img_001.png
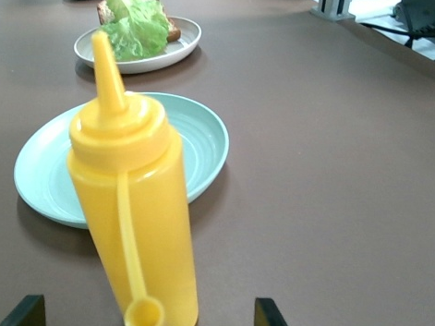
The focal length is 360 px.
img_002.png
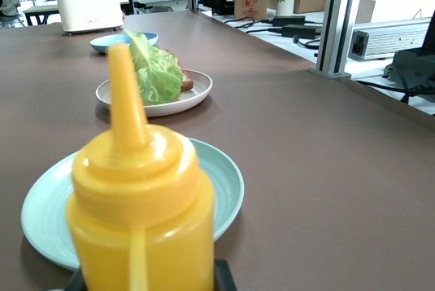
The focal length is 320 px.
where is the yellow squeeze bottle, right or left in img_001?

Left

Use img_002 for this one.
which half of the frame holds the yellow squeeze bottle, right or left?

Left

